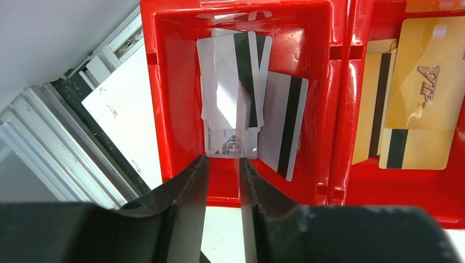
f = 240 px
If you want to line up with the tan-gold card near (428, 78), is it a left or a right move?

Horizontally, the tan-gold card near (428, 78) is offset from the gripper to the right.

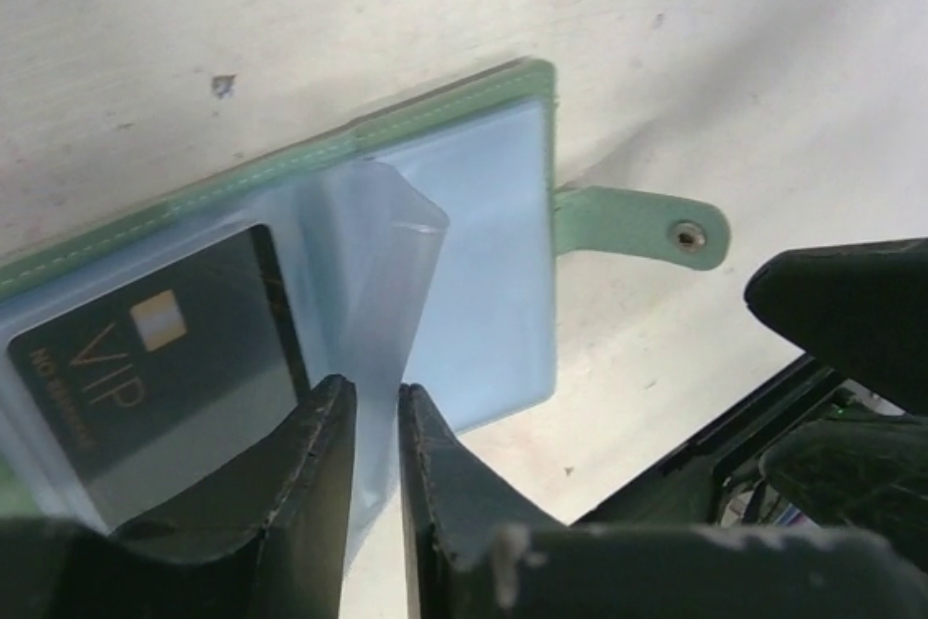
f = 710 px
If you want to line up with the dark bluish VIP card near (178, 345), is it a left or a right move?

Horizontally, the dark bluish VIP card near (178, 345) is offset from the gripper to the left.

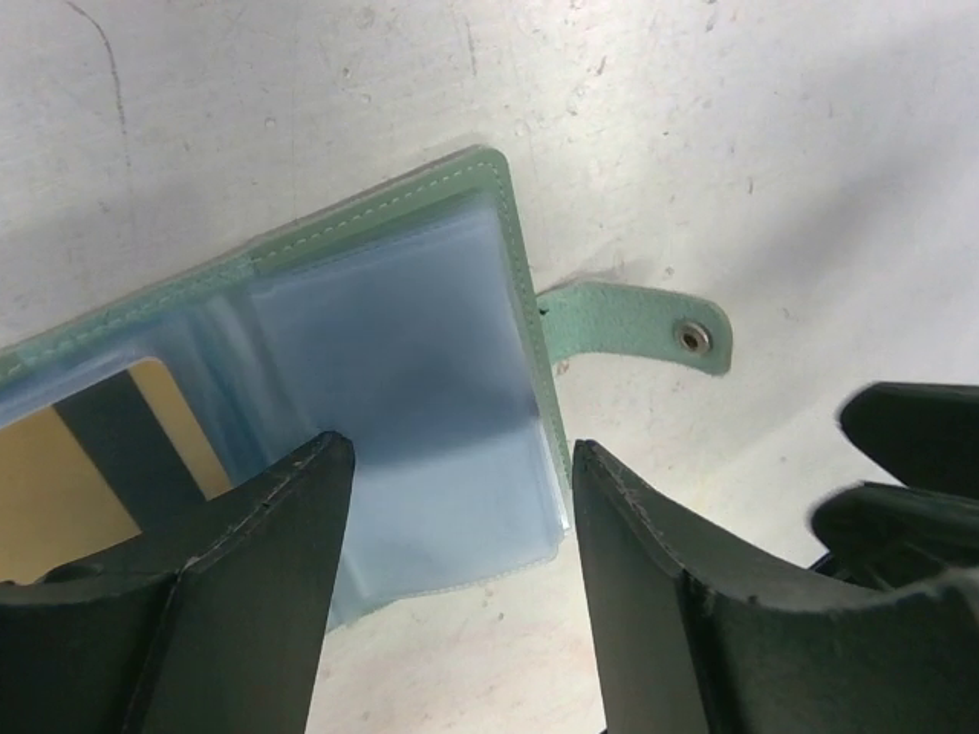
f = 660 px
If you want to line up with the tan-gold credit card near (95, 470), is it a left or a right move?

Horizontally, the tan-gold credit card near (95, 470) is offset from the gripper to the left.

